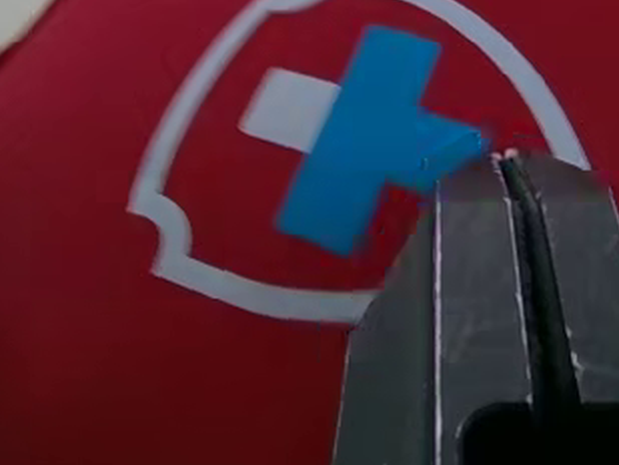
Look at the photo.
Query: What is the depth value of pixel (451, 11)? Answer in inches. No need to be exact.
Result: 5 in
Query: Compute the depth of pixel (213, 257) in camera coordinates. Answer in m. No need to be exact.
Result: 0.12 m
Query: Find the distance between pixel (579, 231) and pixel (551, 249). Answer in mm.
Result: 4 mm
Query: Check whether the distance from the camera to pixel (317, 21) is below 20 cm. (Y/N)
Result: Y
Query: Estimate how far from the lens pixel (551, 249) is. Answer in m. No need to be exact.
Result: 0.07 m
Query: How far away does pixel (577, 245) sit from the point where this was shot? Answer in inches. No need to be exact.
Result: 3 in
